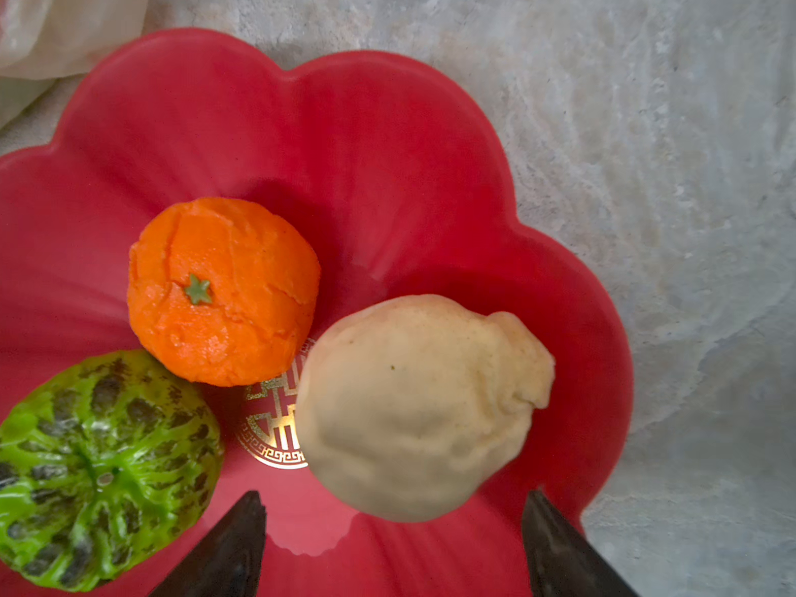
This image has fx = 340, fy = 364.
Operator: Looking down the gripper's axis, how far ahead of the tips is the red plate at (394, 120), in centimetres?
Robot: 7.0
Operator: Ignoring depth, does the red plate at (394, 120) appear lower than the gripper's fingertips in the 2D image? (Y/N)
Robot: N
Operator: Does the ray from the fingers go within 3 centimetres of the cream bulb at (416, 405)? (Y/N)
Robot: Y
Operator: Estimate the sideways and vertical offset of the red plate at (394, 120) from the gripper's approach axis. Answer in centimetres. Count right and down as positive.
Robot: (-0.1, -8.9)
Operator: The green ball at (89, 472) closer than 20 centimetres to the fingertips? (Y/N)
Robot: Y
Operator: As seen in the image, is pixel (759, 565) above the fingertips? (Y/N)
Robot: N
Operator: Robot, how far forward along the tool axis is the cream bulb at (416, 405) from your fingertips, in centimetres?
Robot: 1.6
